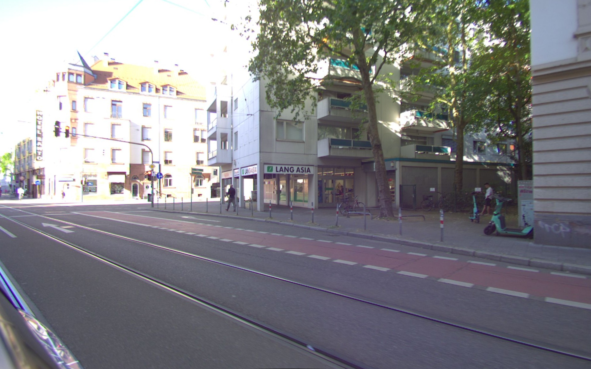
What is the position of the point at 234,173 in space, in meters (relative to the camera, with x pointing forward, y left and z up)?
(26.98, 4.98, 0.85)

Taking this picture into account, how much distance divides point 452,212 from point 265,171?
38.7 ft

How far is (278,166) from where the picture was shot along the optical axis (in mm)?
21315

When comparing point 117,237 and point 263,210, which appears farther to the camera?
point 263,210

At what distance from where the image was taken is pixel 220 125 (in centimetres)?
2668

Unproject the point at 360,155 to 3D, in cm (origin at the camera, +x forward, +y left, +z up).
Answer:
(2228, -503, 195)

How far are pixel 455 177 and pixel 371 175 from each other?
6039 mm

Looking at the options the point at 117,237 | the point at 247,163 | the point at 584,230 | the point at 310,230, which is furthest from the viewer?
the point at 247,163

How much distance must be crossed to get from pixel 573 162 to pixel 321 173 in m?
19.6

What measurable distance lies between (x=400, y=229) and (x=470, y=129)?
20.0 meters

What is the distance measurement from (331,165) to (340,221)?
9.38 m

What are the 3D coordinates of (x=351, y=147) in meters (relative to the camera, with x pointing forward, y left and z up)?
(22.11, -4.40, 2.53)

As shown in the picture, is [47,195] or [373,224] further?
[47,195]

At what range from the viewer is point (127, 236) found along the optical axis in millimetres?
9786

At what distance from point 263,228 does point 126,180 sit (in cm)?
4038

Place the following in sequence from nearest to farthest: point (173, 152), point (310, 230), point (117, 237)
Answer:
point (117, 237)
point (310, 230)
point (173, 152)

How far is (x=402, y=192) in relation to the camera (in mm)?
20635

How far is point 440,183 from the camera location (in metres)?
22.3

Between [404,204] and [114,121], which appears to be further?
[114,121]

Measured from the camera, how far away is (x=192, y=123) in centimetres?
4971

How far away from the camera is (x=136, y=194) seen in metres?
46.5

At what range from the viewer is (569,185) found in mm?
7627

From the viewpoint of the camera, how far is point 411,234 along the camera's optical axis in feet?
33.4
